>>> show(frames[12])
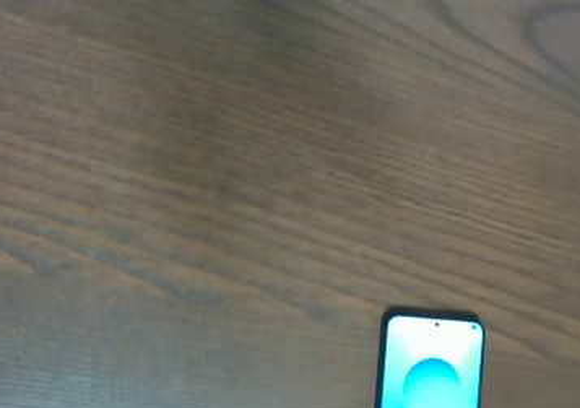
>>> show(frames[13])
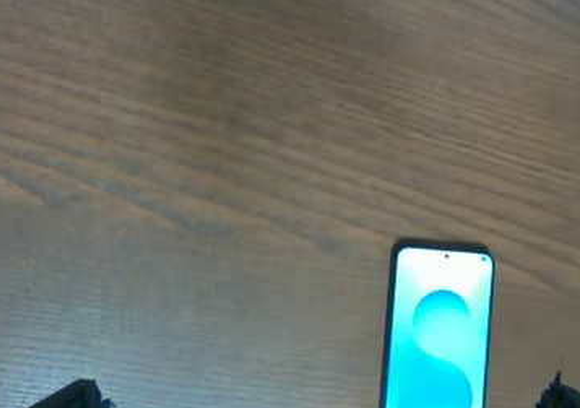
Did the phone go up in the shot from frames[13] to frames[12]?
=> no
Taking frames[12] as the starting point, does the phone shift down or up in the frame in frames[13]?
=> up
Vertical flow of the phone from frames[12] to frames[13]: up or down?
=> up
